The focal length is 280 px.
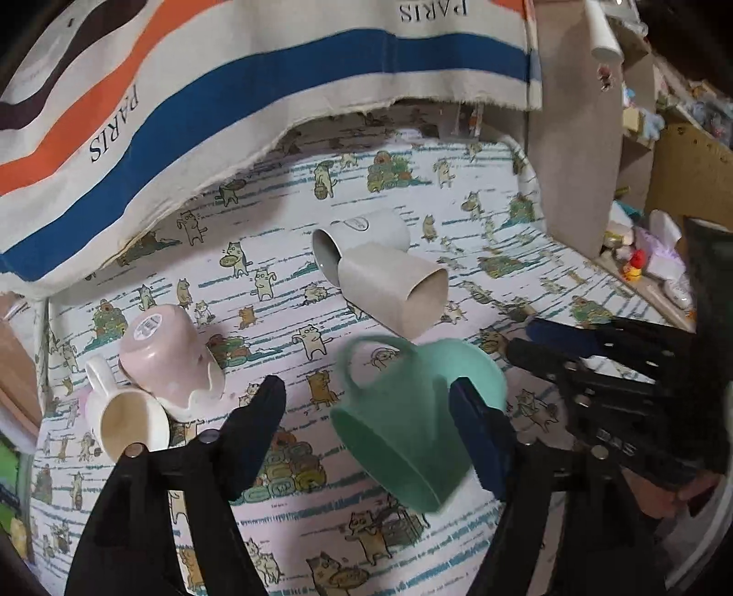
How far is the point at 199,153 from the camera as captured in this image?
0.203 meters

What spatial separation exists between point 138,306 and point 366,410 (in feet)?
1.291

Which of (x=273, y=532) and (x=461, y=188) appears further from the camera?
(x=461, y=188)

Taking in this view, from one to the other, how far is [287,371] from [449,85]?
44.3 centimetres

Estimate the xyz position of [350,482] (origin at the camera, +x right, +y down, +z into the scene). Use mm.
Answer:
(-11, 129, 177)

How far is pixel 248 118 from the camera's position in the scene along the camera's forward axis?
0.682 feet

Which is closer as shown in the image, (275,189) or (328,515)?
(328,515)

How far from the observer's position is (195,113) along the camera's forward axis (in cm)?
17.7

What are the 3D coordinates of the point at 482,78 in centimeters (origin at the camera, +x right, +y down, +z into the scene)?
(16.9, -32.7, 27.9)

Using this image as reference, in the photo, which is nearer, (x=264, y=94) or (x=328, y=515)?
(x=328, y=515)

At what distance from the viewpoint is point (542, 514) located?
4.2 centimetres

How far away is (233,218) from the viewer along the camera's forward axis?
1.114 ft

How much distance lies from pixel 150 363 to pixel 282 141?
1.323ft

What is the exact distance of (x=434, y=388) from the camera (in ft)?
0.452

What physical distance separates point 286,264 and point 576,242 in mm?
501

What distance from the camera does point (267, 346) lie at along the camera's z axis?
0.961 ft

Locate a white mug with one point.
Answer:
(124,417)

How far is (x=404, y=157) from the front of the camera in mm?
379

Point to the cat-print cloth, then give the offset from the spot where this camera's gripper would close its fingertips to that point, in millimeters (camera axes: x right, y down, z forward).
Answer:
[293,504], offset (-52, 110, 33)
